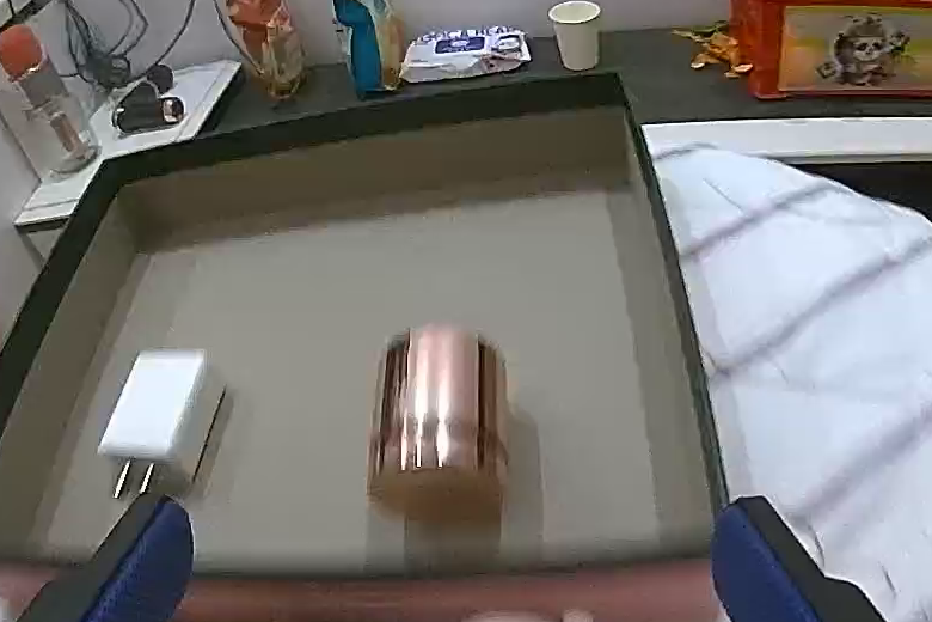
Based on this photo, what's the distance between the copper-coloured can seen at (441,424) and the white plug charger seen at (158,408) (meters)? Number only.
0.126
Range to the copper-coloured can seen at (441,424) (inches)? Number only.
8.9
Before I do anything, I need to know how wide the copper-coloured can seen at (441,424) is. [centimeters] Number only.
4.3
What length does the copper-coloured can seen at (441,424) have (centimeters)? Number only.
6.8
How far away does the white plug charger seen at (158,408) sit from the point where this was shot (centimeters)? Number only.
27.9
